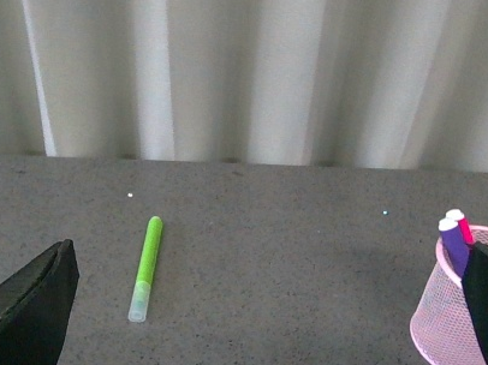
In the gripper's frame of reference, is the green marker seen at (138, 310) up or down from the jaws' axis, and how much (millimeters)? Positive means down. 262
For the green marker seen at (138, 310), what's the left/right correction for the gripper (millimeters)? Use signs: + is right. -83
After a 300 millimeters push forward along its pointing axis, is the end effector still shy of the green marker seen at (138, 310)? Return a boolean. false
